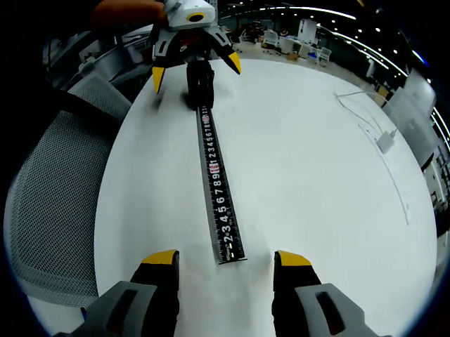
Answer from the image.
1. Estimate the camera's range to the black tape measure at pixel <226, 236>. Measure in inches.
5.3 in
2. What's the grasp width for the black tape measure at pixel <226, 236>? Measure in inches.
1.0 in
